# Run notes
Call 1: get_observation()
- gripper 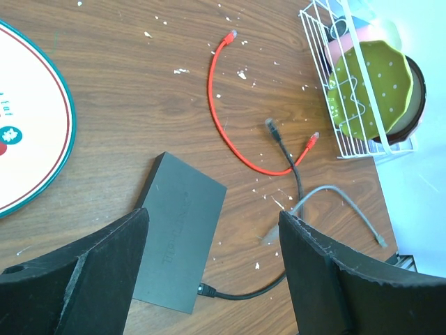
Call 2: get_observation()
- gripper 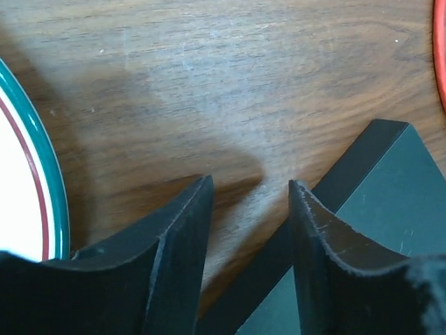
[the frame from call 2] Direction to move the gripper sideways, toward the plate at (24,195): left.
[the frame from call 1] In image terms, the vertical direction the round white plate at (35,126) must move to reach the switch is down.
